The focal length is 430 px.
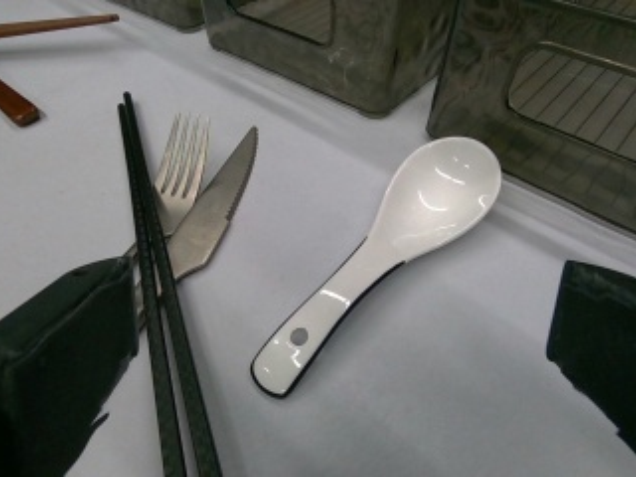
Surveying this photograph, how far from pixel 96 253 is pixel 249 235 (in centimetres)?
6.6

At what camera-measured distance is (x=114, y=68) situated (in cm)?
28.6

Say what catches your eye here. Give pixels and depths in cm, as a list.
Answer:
- serrated knife (209, 213): 19.3 cm
- fork (179, 169): 20.1 cm
- white ceramic spoon (392, 239): 17.1 cm

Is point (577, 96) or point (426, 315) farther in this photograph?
point (577, 96)

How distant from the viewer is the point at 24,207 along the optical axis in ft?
0.66

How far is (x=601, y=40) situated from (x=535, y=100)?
0.10 m

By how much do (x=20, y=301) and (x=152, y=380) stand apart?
0.07 meters

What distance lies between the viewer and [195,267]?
0.17m

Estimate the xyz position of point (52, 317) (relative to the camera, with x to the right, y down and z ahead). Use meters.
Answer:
(-0.037, 0.011, 0.059)

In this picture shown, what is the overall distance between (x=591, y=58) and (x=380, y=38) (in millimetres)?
91

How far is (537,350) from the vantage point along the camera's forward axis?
152 millimetres

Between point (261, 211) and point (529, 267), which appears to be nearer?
point (529, 267)

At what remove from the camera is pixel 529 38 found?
0.17 m

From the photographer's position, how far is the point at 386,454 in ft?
0.43

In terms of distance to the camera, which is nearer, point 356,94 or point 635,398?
point 635,398

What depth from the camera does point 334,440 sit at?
13.3 cm

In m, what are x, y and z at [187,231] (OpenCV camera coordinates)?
(-0.057, -0.003, 0.186)

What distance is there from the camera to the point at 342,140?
0.752 feet
